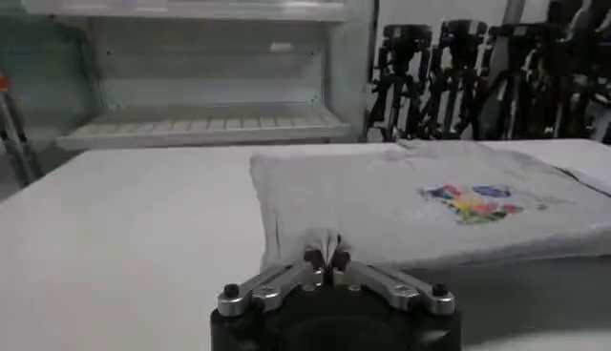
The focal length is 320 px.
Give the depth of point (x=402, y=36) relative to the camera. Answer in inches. ~45.1 inches
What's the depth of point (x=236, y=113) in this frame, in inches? ~49.2 inches
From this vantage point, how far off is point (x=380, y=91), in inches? ~52.0 inches
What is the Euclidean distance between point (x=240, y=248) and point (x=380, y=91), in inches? ~44.1 inches
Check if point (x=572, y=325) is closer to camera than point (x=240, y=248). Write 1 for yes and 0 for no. 1
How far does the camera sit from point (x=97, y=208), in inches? ~17.4 inches
